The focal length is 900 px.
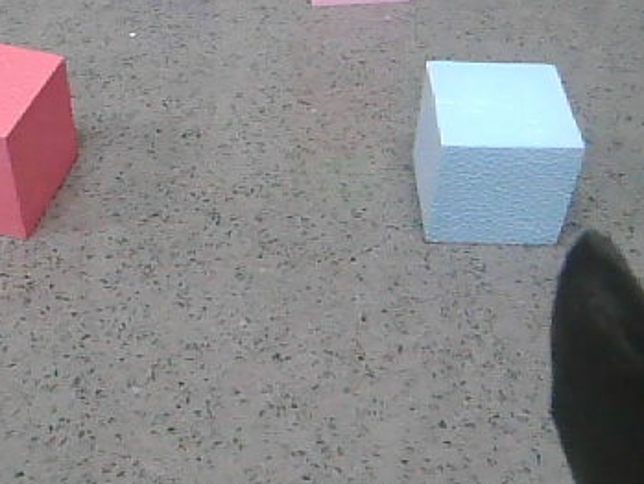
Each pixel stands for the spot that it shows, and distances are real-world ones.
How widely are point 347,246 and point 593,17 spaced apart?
0.253 metres

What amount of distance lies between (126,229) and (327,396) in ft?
0.405

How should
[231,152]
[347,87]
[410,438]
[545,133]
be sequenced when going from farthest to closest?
1. [347,87]
2. [231,152]
3. [545,133]
4. [410,438]

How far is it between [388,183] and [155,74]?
149 millimetres

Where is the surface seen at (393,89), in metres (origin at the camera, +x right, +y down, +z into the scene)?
(0.040, -0.083, 0.494)

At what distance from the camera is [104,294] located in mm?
383

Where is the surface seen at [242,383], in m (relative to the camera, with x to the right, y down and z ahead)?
(-0.031, 0.054, 0.358)

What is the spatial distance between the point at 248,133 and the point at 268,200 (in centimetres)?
5.0

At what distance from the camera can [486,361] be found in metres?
0.372

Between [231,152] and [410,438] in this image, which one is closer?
[410,438]

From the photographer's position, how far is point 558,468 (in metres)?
0.342

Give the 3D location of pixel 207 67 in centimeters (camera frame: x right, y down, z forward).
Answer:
(-6.4, -9.8, 50.0)

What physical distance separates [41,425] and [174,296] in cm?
7.6

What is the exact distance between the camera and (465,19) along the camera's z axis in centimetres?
54.8

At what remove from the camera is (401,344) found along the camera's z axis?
375mm

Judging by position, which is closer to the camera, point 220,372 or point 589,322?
point 589,322

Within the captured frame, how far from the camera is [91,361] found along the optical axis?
1.184 feet

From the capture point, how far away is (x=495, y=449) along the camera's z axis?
345 millimetres

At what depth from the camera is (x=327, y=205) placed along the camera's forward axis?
1.406 ft

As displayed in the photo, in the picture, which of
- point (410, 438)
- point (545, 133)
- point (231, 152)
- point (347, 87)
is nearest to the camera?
point (410, 438)

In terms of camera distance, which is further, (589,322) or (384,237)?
(384,237)

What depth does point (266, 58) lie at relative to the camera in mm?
508

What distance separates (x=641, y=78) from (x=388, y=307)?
228mm
